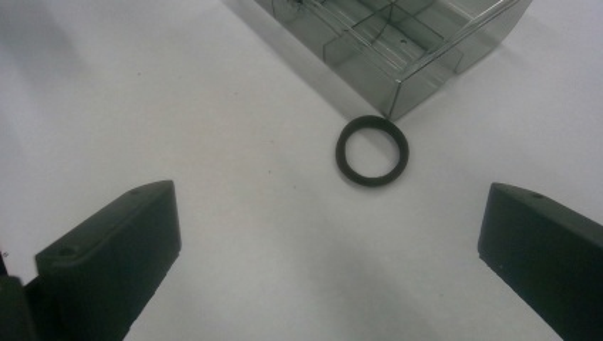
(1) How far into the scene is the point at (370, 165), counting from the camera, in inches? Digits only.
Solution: 7.3
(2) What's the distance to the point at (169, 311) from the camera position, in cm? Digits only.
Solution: 15.7
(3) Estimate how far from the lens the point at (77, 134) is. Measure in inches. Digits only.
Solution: 8.2
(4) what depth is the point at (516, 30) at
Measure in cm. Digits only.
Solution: 23.0
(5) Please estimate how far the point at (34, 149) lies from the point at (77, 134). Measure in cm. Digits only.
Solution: 2.8
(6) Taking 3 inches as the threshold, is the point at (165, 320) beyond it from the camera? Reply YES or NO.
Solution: YES.
